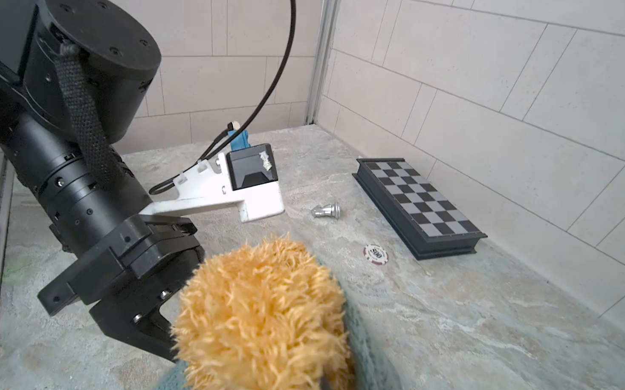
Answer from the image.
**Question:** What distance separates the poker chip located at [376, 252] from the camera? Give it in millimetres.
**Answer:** It's roughly 492 millimetres from the lens.

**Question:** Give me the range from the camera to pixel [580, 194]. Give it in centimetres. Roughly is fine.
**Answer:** Roughly 50 centimetres.

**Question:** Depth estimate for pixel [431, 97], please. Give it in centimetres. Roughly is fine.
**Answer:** Its depth is about 64 centimetres.

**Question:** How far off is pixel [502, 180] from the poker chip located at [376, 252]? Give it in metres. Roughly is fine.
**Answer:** 0.28 metres or so.

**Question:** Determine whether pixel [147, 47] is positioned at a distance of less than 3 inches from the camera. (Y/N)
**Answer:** N

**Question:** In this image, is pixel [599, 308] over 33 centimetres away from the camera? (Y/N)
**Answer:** Y

